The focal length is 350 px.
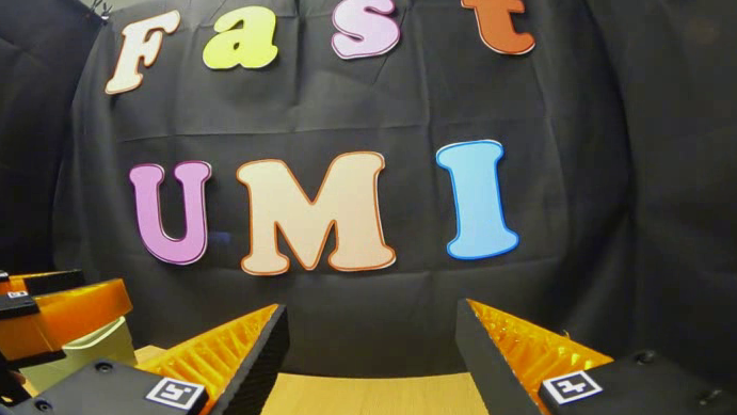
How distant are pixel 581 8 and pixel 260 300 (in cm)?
138.5

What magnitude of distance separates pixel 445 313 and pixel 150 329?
2.707 ft

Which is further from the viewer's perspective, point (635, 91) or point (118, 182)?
point (118, 182)

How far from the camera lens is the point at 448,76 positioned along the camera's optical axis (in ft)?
2.59

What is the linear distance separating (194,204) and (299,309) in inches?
15.52

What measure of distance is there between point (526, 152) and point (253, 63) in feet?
2.52

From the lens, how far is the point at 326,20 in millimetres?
827

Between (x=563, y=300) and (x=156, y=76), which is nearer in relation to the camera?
(x=563, y=300)

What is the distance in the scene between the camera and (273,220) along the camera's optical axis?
79.2cm

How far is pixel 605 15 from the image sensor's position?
2.340 feet

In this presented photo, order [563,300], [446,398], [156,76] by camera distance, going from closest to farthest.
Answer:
[446,398] < [563,300] < [156,76]

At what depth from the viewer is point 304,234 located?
30.96 inches

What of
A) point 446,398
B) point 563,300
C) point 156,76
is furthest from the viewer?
point 156,76

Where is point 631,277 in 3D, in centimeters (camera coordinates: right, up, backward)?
(72.0, -26.3, -72.4)

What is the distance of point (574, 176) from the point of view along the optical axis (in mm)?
744

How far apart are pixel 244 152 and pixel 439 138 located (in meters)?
0.48

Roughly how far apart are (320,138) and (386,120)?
16.8 centimetres

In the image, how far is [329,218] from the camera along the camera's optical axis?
2.576ft

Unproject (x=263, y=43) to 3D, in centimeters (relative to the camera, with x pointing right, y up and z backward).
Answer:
(-29.9, 51.0, -81.8)

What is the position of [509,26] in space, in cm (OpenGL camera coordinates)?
(41.3, 57.5, -78.9)

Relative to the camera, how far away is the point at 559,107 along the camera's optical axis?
75.8cm

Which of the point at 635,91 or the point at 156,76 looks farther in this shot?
the point at 156,76

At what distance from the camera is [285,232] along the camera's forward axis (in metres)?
0.79
